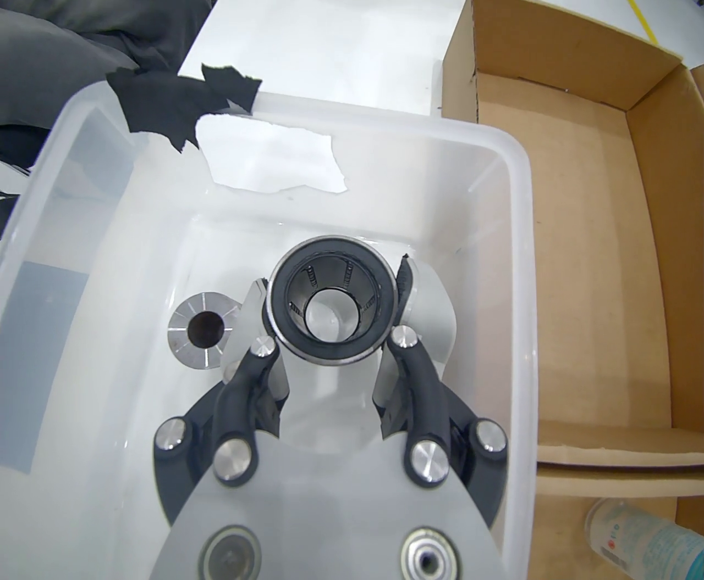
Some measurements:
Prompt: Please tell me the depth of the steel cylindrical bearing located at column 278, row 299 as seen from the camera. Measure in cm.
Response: The depth is 10.5 centimeters.

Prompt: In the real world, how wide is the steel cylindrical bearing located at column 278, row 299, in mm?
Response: It measures about 51 millimeters.

